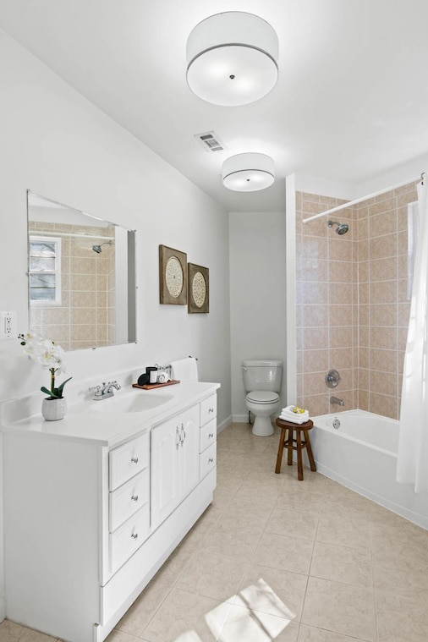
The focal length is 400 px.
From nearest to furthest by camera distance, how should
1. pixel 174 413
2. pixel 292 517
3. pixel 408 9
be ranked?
pixel 408 9, pixel 174 413, pixel 292 517

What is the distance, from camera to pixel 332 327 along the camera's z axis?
12.0ft

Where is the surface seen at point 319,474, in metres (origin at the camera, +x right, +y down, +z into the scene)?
(0.83, 1.20, 3.17)

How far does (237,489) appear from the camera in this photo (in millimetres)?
2924

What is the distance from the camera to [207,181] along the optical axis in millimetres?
3552

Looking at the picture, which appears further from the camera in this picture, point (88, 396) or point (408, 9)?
point (88, 396)

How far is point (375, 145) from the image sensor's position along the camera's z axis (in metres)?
2.85

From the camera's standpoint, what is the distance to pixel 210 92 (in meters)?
1.59

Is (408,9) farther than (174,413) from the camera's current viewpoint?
No

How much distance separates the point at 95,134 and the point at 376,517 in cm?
285

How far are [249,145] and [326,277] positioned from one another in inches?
55.1

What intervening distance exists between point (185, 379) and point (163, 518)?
3.98ft

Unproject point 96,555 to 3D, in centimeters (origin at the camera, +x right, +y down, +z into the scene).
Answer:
(-44, 88, 151)

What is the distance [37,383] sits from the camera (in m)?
1.82

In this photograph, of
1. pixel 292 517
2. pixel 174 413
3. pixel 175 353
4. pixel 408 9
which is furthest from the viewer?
pixel 175 353

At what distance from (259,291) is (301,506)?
258cm

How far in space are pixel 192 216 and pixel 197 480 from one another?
2228 mm

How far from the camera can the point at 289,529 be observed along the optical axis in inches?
93.2

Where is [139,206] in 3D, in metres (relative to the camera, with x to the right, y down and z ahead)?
(-0.50, -0.78, 2.66)

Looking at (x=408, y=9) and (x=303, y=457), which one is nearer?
(x=408, y=9)

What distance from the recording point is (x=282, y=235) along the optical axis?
4.63 metres

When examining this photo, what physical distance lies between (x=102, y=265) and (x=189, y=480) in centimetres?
134

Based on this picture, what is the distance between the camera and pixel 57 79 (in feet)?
6.35
